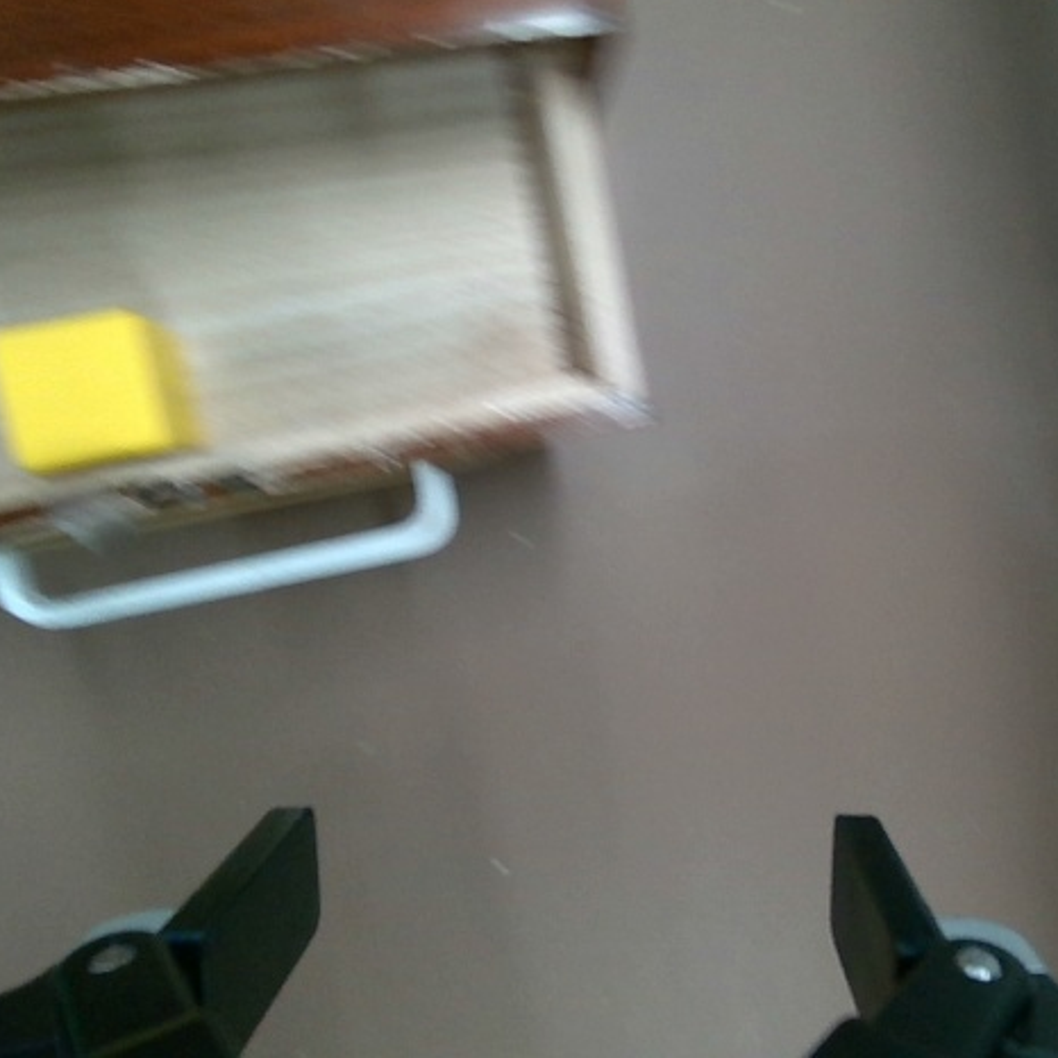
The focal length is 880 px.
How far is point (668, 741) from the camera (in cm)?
51.8
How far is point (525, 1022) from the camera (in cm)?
50.7
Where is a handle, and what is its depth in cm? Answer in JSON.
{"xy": [425, 530], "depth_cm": 35.0}
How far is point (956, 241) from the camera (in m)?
0.545
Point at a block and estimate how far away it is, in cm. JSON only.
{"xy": [87, 389], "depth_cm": 30.5}
